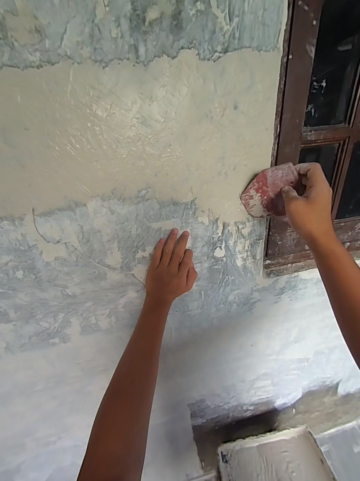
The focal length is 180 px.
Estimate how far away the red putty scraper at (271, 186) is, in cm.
34.8
